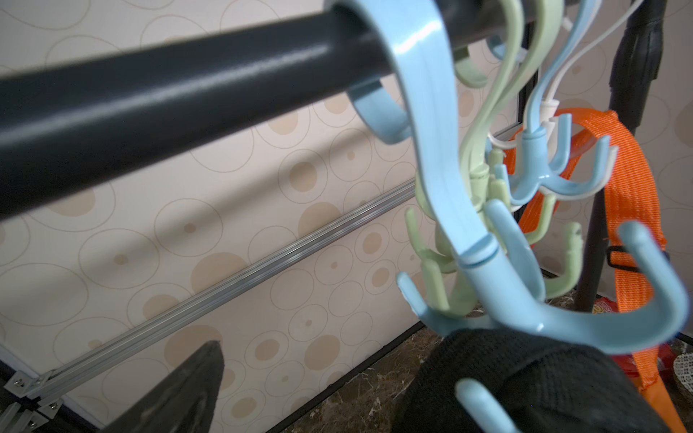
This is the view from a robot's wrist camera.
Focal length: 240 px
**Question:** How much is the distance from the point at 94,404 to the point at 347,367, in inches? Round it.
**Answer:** ~22 inches

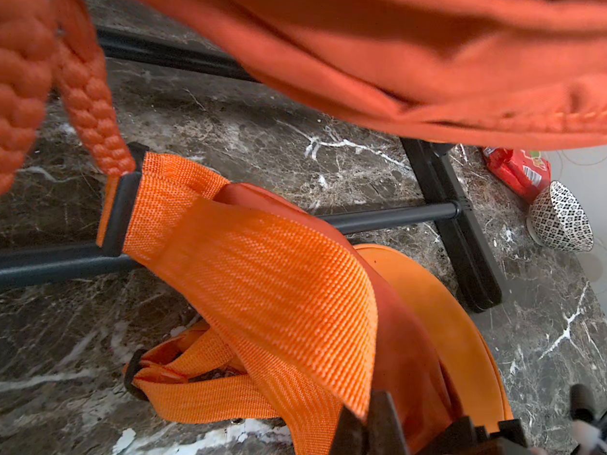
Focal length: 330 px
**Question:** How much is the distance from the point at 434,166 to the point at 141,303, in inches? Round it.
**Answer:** ~13 inches

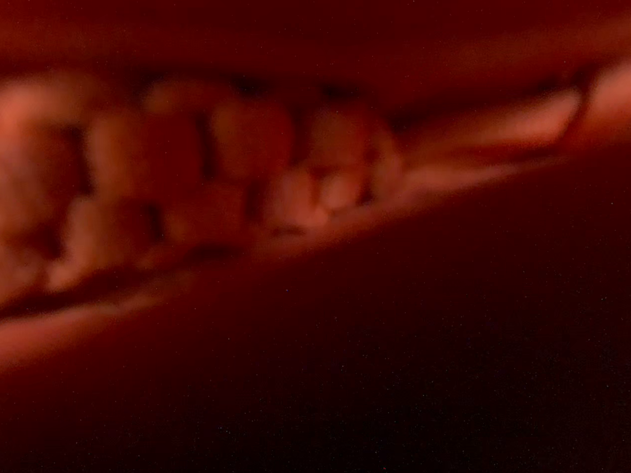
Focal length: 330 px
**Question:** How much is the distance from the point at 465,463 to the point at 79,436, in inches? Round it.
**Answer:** ~4 inches

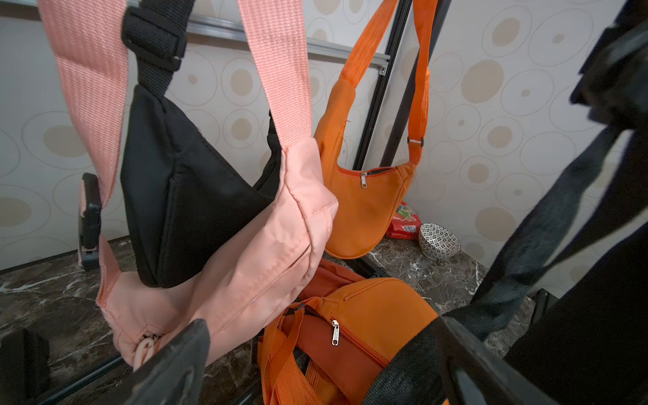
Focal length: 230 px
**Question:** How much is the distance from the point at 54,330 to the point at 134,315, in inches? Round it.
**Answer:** ~12 inches

